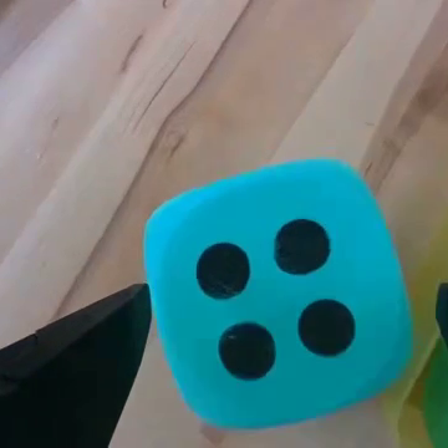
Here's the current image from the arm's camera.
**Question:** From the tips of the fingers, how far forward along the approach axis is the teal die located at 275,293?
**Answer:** 1.3 cm

